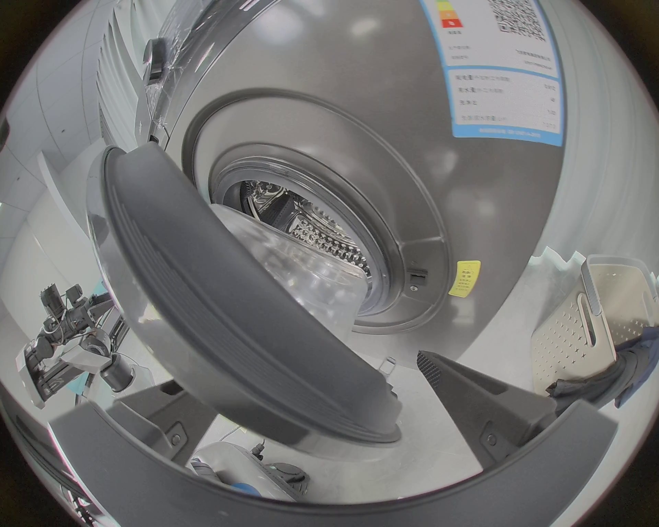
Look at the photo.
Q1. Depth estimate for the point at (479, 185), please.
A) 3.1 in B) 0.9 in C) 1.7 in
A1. A

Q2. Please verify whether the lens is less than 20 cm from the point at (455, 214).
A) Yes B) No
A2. A

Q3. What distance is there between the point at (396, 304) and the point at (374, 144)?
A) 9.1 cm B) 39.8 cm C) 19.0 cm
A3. C

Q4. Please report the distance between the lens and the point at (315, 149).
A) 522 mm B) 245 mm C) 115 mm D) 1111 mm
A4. C

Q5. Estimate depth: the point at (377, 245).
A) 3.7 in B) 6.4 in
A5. B

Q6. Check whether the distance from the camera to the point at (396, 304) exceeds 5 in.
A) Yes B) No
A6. A

